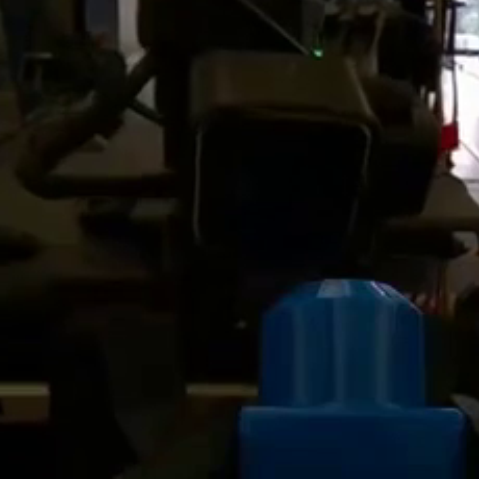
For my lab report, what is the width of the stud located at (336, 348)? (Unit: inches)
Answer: 0.9in
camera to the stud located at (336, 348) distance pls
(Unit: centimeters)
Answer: 9.2cm
